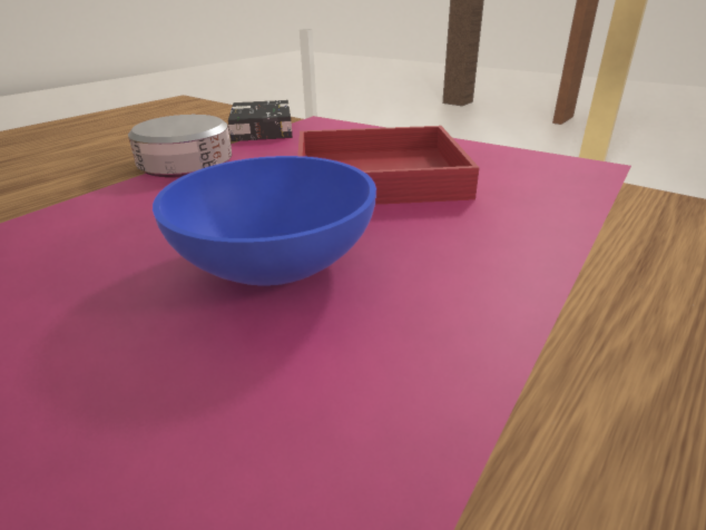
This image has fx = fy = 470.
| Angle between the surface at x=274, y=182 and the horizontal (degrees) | 66° |
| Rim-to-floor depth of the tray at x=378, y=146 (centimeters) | 2.2 cm |
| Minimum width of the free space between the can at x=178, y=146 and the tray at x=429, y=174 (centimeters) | 6.5 cm |
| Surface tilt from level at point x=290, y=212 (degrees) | 43° |
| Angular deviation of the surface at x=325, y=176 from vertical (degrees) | 15° |
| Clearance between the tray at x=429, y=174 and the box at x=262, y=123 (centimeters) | 6.7 cm |
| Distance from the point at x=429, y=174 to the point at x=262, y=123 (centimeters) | 22.7 cm |
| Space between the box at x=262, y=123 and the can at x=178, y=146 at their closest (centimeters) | 2.8 cm |
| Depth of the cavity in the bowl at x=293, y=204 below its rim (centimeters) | 4.1 cm |
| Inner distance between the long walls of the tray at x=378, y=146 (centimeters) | 10.9 cm |
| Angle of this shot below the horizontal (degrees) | 31° |
